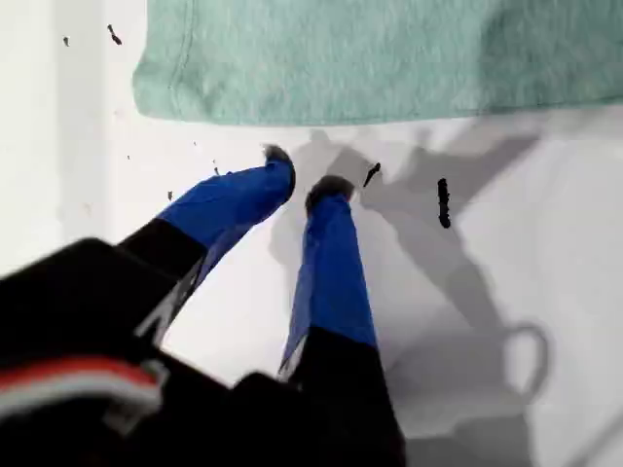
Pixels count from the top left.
<question>Please report the distance between the lens and the surface at (496, 411).
[1] 6.1 inches
[2] 3.2 inches</question>
<answer>1</answer>
<question>depth from camera for the surface at (440, 401)
[1] 4.2 inches
[2] 6.4 inches
[3] 2.7 inches
[4] 1.8 inches</question>
<answer>2</answer>
<question>is the surface at (192, 52) nearer to camera compared to the surface at (456, 135)
[1] Yes
[2] No</question>
<answer>2</answer>
<question>In the actual world, the surface at (440, 401) is how far from the surface at (456, 135)?
[1] 1.1 inches
[2] 3.6 inches
[3] 0.6 inches
[4] 2.0 inches</question>
<answer>2</answer>
<question>how far is it the surface at (496, 411) to the surface at (192, 52)
[1] 2.9 inches
[2] 1.4 inches
[3] 0.7 inches
[4] 6.0 inches</question>
<answer>4</answer>
<question>What's the z-distance of the surface at (241, 78) from the camera?
[1] 3.2 inches
[2] 0.9 inches
[3] 1.7 inches
[4] 5.9 inches</question>
<answer>4</answer>
